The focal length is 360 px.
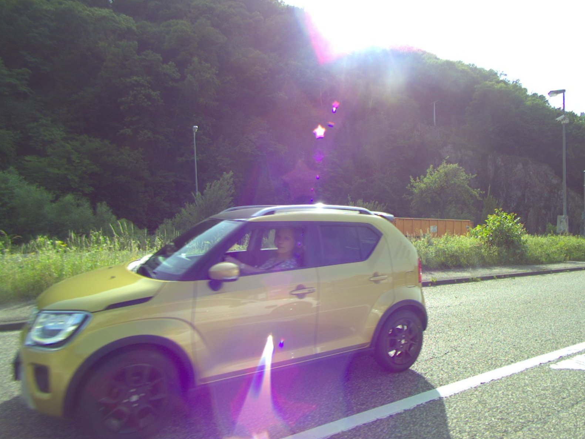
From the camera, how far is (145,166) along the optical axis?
6722 cm

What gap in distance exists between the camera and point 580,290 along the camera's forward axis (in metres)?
7.15

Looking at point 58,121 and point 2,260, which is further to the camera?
point 58,121

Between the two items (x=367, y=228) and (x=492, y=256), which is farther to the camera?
(x=492, y=256)

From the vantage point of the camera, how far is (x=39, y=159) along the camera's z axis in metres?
58.6

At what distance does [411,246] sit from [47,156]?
73.4 metres

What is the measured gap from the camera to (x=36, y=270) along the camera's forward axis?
641cm

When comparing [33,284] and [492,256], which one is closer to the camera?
[33,284]

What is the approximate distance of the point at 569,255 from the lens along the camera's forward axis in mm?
12330

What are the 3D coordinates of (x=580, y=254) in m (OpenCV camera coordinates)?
(11.09, 1.30, 13.63)

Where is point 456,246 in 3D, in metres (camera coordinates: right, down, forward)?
(1.89, 0.30, 4.11)

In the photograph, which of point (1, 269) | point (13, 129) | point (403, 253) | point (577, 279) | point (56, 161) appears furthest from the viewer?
point (13, 129)

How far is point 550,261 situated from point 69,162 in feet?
218

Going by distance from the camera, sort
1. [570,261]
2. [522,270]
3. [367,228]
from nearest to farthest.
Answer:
[367,228], [522,270], [570,261]

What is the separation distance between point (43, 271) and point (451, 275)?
652 centimetres

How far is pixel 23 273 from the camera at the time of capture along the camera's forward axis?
6451mm

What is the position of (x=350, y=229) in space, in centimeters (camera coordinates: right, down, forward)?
(62, 10, 382)

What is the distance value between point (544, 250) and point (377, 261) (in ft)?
43.7

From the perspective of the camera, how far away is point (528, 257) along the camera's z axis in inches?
496

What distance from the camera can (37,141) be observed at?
6744 centimetres

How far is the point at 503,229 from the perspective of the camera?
515 inches

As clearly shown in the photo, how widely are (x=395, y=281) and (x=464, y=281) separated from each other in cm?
106

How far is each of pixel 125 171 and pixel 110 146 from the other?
7454 mm
